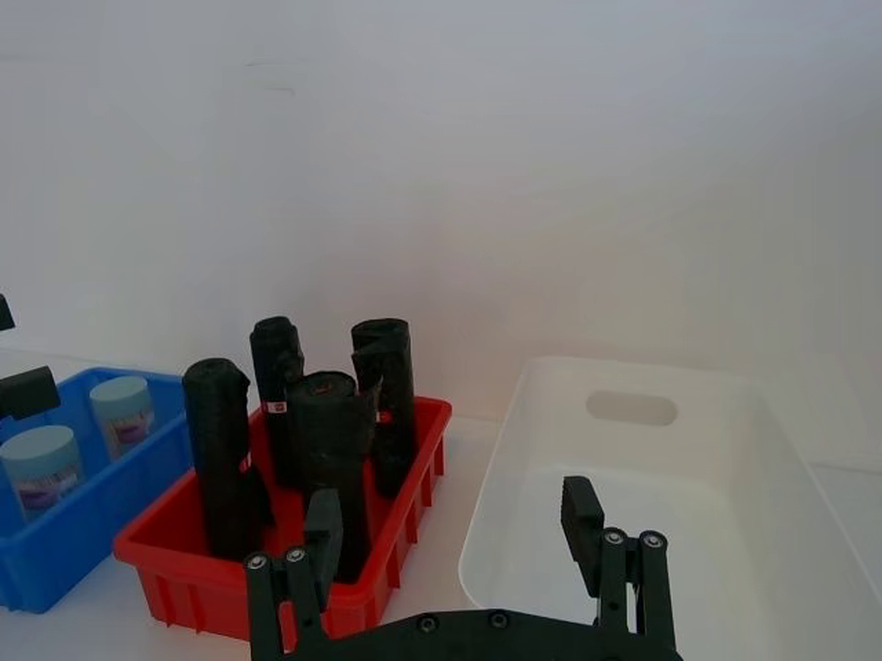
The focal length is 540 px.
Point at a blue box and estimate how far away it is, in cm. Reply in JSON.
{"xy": [50, 551], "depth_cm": 37.2}
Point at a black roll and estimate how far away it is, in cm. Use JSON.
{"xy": [381, 340], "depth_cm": 42.6}
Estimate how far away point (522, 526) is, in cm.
44.7
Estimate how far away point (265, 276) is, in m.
0.63
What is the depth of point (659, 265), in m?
0.51
